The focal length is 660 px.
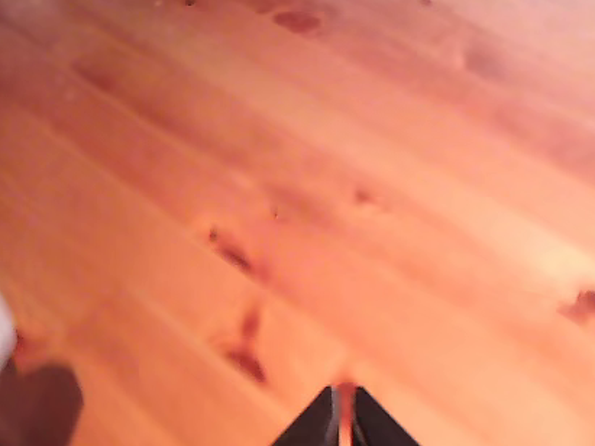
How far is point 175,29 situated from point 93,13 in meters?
0.073

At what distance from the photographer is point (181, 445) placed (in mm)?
318

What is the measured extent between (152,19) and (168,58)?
52 mm

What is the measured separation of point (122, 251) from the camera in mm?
396

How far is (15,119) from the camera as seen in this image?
476mm

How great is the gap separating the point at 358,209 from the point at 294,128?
0.275 feet

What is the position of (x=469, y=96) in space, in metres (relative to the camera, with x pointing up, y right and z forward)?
(0.089, 0.121, 0.465)

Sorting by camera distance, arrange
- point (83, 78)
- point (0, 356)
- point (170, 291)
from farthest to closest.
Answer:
1. point (83, 78)
2. point (170, 291)
3. point (0, 356)

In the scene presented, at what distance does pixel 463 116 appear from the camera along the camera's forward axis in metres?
0.453

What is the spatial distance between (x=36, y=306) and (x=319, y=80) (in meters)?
0.246

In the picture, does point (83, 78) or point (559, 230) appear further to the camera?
point (83, 78)

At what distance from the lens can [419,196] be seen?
16.15 inches

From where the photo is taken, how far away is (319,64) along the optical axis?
497 mm

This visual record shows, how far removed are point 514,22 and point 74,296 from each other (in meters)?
0.378

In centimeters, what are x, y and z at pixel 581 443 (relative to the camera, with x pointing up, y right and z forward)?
(-10.6, 13.6, 30.6)

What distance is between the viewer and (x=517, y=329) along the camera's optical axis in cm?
34.7

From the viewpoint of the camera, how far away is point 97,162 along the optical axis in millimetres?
445

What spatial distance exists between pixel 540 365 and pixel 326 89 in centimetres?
24.7

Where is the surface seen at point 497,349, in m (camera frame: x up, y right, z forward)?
(-0.067, 0.106, 0.340)

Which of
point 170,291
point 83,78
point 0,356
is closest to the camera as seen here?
point 0,356

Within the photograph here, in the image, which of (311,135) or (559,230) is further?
(311,135)

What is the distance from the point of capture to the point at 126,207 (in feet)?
1.371

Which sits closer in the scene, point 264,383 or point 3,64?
point 264,383
